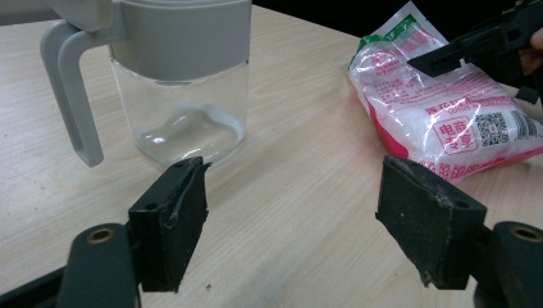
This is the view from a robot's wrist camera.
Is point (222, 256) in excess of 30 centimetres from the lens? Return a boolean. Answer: False
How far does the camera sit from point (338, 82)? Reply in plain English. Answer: About 32.3 centimetres.
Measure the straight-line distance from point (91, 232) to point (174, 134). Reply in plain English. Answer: About 11.1 centimetres apart.
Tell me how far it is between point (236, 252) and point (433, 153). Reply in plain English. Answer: About 14.7 centimetres.
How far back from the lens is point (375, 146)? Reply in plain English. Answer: 23.6 centimetres from the camera.
